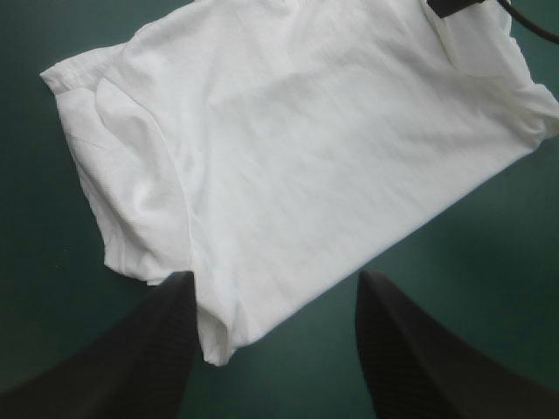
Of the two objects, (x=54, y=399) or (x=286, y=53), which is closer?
(x=54, y=399)

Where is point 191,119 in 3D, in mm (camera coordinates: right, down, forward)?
(-72, -59, 371)

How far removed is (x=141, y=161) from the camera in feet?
1.13

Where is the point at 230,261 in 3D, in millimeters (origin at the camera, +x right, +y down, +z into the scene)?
(-38, 60, 354)

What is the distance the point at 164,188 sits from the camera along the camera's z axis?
13.25 inches

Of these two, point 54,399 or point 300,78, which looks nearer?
point 54,399

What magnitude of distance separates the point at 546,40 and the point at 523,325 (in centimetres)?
29.8

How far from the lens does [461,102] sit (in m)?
0.43

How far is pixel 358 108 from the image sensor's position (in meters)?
0.41

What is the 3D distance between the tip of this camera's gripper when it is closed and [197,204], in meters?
0.24

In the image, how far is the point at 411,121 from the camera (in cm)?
42.4

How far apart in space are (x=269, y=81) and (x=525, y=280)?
0.30m

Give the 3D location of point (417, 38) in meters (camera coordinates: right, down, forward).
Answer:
(0.147, -0.156, 0.453)

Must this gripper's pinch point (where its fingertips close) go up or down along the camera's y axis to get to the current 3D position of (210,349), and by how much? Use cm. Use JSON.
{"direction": "down", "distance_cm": 9.2}

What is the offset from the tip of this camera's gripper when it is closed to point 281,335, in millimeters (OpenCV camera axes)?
(3, 89, 232)

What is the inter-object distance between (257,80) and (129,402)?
354 millimetres

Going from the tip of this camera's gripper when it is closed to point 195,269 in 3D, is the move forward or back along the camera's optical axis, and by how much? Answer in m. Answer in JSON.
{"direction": "forward", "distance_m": 0.209}

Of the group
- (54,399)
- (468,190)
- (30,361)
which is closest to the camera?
(54,399)

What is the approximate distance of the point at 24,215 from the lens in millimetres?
345

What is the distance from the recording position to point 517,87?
0.42 m

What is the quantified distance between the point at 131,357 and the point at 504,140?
17.10 inches

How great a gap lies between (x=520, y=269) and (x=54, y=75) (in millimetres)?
447

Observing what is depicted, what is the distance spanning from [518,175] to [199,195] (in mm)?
307

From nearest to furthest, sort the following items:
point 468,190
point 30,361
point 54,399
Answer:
1. point 54,399
2. point 30,361
3. point 468,190

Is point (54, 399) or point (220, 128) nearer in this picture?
point (54, 399)

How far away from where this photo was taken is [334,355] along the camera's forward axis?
13.97 inches

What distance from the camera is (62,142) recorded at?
36.6cm
